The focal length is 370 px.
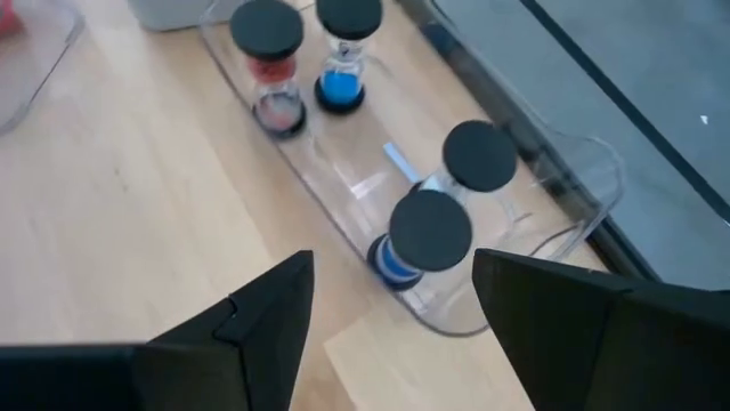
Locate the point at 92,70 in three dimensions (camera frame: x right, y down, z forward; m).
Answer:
(-0.239, -0.118, 0.323)

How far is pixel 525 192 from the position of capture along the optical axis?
33.7 centimetres

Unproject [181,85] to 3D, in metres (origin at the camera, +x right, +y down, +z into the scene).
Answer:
(-0.163, -0.106, 0.330)

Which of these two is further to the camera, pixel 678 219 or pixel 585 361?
pixel 678 219

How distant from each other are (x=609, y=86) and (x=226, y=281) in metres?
1.80

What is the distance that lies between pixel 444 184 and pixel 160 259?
215mm

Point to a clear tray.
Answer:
(343, 187)

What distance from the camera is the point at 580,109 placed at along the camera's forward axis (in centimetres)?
149.5

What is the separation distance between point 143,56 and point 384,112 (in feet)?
0.74

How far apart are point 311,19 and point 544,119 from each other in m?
1.33

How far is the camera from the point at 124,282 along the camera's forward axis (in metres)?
0.27

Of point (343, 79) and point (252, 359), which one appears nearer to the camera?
point (252, 359)

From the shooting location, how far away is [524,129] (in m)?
0.35

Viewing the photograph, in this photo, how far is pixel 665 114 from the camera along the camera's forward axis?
1538 millimetres

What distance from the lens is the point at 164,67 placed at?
333 mm

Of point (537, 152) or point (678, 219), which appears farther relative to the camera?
point (678, 219)

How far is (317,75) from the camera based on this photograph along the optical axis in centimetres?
35.2

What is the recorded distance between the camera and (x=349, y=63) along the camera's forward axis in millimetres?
300
